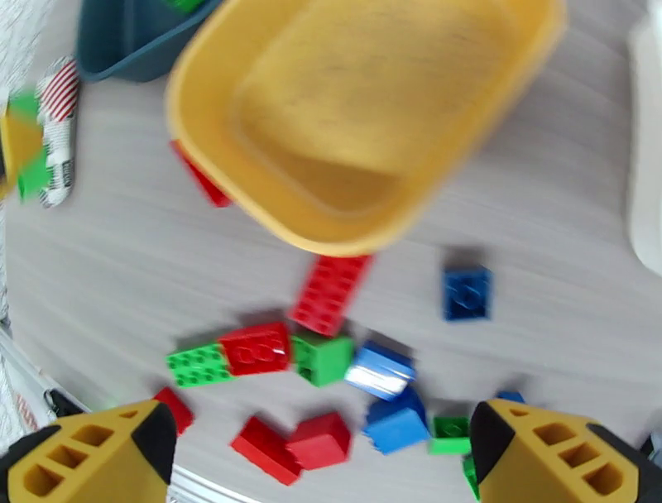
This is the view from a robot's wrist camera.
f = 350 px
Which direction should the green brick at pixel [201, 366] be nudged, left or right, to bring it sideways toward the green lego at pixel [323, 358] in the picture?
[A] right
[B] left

[A] right

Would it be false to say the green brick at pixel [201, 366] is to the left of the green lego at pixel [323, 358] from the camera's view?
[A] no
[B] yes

[A] no

